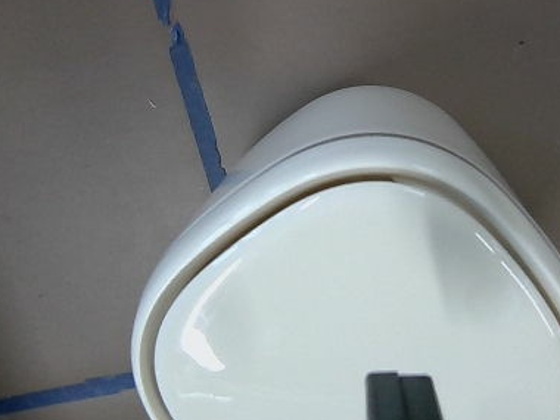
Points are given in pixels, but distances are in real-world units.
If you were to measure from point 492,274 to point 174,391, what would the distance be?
0.330 ft

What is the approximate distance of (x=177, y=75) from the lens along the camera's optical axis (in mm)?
317

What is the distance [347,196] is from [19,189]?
0.221 meters

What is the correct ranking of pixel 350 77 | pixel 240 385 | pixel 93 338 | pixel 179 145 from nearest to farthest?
pixel 240 385
pixel 350 77
pixel 179 145
pixel 93 338

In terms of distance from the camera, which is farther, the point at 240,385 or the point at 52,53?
the point at 52,53

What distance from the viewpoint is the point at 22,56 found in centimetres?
32.4

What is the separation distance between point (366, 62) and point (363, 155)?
135 millimetres

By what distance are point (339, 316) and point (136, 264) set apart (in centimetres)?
18.4

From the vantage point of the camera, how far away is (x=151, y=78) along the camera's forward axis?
0.319 m

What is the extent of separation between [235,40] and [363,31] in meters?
0.058

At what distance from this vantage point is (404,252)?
0.186 metres

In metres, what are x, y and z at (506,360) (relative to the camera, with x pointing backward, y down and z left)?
(-0.194, 0.044, -0.065)

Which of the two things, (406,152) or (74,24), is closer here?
(406,152)

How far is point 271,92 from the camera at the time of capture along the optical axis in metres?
0.314

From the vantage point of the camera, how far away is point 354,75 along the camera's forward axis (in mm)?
306

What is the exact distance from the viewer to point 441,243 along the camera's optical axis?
0.602 ft

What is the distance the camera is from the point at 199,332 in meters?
0.202

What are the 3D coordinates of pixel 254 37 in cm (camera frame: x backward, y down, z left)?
(-30.6, -7.8, 1.2)

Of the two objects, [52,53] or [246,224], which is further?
[52,53]

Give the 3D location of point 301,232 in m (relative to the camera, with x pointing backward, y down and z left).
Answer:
(-0.186, 0.006, -0.006)

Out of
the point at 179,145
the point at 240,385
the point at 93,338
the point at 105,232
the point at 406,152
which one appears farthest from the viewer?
the point at 93,338

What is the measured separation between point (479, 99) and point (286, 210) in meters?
0.156

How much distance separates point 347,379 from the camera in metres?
0.202
